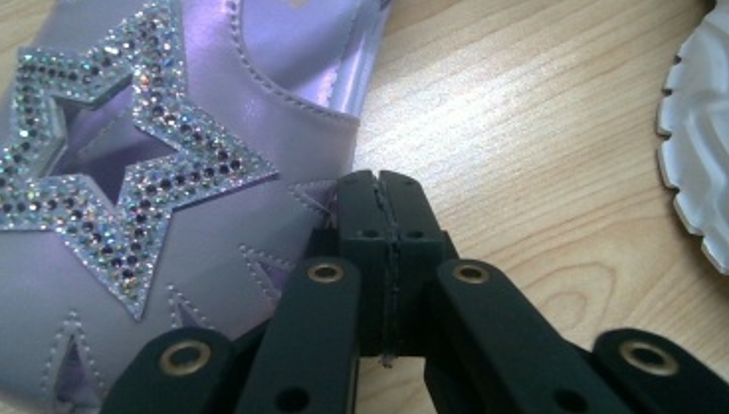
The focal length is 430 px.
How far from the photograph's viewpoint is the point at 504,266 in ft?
0.407

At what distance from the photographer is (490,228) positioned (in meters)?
0.126

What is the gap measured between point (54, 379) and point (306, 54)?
3.38 inches

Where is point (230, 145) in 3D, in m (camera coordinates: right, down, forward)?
(-0.029, -0.013, 0.091)

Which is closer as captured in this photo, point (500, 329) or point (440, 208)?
point (500, 329)

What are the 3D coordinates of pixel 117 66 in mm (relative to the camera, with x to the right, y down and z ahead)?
(-51, -29, 87)

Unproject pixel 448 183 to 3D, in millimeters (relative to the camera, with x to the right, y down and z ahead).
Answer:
(25, -7, 128)

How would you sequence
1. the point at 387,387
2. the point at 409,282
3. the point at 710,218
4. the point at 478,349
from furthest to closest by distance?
the point at 710,218 > the point at 387,387 > the point at 409,282 > the point at 478,349

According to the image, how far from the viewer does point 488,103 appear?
0.139 m

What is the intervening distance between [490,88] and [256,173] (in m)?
0.085

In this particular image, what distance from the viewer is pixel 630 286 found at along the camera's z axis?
0.130 m

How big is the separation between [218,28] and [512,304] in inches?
3.21

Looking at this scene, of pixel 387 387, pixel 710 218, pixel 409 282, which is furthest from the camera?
pixel 710 218

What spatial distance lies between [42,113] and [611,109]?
0.162 m

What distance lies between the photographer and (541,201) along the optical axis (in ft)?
0.435

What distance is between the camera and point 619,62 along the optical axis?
0.155m

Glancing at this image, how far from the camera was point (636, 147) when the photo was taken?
0.145 metres

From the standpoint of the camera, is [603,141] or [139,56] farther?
[603,141]

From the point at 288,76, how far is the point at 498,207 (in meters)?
0.071

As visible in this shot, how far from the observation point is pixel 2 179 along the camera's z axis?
80 millimetres

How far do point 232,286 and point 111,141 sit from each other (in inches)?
1.57

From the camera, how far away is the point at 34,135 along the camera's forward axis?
82 mm

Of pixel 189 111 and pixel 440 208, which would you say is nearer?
pixel 189 111
